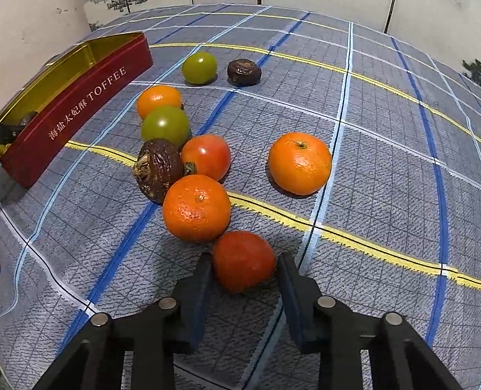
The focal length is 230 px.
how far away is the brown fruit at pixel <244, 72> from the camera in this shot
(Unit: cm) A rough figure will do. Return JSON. {"estimate_cm": 20}
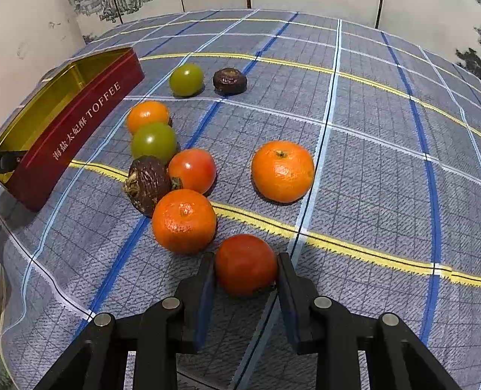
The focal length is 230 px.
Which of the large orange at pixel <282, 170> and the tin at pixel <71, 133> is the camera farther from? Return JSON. {"estimate": "tin"}
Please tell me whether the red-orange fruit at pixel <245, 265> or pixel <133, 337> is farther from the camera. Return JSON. {"estimate": "red-orange fruit at pixel <245, 265>"}
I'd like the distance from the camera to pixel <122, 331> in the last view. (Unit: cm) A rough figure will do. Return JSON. {"estimate_cm": 6}
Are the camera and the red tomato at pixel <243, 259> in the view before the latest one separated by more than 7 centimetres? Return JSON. {"estimate": true}
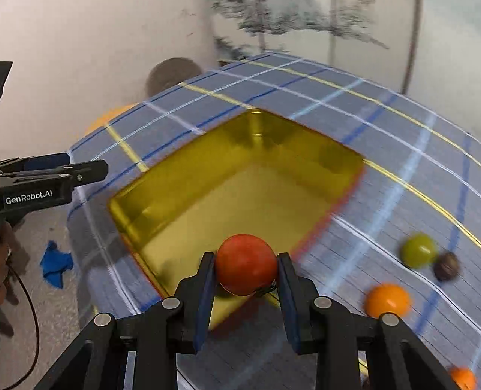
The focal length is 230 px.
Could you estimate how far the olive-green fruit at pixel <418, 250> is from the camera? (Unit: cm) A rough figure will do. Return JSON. {"estimate_cm": 16}
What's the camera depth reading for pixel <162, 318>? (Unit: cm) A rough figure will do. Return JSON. {"estimate_cm": 7}
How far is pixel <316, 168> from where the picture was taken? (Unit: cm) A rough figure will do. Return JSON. {"estimate_cm": 28}
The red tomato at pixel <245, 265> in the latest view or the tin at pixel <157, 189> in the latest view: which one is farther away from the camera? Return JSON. {"estimate": "tin"}
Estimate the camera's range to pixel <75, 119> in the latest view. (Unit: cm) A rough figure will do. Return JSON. {"estimate_cm": 125}
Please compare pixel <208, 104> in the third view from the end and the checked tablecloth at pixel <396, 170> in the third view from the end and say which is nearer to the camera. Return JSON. {"estimate": "checked tablecloth at pixel <396, 170> in the third view from the end"}
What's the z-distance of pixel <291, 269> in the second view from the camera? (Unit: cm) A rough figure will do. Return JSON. {"estimate_cm": 10}
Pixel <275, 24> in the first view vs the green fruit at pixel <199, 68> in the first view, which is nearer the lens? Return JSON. {"estimate": "green fruit at pixel <199, 68> in the first view"}
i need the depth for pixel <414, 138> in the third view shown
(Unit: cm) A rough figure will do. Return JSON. {"estimate_cm": 31}
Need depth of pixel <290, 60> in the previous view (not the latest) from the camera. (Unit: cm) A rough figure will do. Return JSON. {"estimate_cm": 26}
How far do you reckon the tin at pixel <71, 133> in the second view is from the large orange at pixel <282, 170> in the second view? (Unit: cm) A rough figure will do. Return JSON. {"estimate_cm": 22}
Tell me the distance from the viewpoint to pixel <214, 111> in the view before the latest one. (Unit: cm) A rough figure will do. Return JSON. {"estimate_cm": 21}
